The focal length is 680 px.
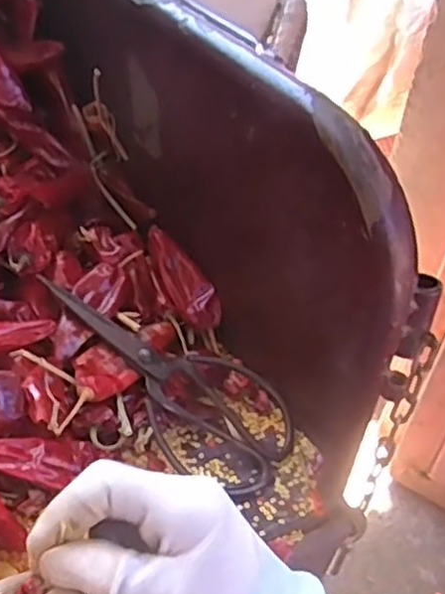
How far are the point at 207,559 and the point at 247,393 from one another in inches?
8.14

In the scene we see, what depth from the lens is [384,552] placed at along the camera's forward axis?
0.89 meters

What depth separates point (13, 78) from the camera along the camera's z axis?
543mm

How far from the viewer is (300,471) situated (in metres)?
0.43

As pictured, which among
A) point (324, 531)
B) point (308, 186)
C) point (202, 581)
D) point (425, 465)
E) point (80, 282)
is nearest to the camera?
point (202, 581)

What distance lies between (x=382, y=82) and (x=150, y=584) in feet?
2.90

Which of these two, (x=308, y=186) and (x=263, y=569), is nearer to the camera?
(x=263, y=569)

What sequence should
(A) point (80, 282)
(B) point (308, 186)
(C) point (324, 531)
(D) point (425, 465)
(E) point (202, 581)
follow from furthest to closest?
(D) point (425, 465) → (A) point (80, 282) → (C) point (324, 531) → (B) point (308, 186) → (E) point (202, 581)

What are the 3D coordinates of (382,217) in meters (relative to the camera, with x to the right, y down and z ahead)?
(0.070, -0.034, 0.312)

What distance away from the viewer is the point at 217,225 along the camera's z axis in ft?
1.61

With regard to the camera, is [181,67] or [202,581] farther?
[181,67]

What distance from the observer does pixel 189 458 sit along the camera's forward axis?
44.0 centimetres

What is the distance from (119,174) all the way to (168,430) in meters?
0.22

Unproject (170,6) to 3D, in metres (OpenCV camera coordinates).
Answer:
(-0.031, -0.162, 0.412)

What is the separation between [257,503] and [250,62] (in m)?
0.25

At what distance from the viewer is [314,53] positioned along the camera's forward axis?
1065mm

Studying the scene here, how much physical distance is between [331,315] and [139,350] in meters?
0.13

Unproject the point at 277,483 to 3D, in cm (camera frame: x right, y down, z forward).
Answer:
(3.6, 12.0, 42.9)

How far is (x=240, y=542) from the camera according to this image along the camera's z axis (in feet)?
0.93

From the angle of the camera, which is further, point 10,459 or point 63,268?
point 63,268

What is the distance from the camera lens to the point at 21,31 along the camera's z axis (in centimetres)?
57.0

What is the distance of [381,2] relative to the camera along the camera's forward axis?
1.01 m

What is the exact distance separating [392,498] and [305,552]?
1.954 feet
